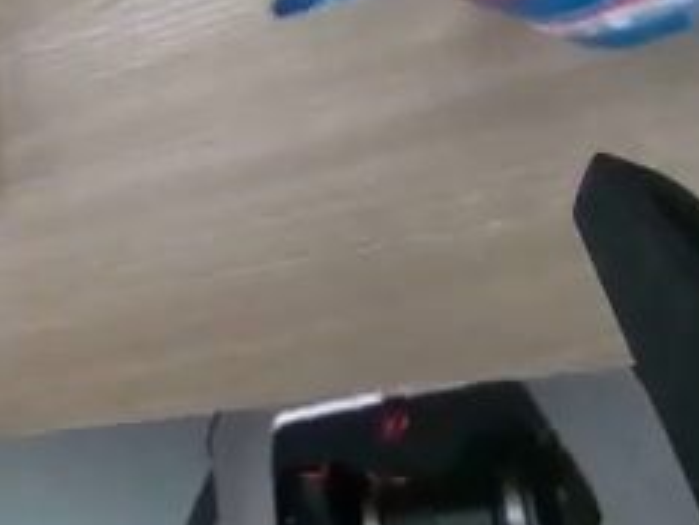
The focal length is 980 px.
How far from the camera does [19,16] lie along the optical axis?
19.73 inches

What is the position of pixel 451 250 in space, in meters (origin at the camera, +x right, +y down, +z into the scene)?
(0.041, -0.006, 0.446)

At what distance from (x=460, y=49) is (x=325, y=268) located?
0.370ft

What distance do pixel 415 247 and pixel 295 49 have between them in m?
0.105

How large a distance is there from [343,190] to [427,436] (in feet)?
2.112

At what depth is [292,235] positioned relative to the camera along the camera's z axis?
468 mm

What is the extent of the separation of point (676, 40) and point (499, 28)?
0.065 meters

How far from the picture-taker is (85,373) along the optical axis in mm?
512

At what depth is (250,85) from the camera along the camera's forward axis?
466 mm

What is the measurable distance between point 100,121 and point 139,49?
43 mm

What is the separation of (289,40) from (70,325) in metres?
0.190

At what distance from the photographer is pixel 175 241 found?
48.7cm

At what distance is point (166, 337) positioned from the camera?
1.623 feet

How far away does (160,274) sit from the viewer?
491mm

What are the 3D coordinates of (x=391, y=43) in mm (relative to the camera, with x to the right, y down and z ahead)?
(16, -96, 445)

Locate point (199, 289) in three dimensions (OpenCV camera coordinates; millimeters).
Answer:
(-75, 13, 486)

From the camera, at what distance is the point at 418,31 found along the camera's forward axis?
441mm

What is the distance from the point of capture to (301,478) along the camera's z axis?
3.562 feet
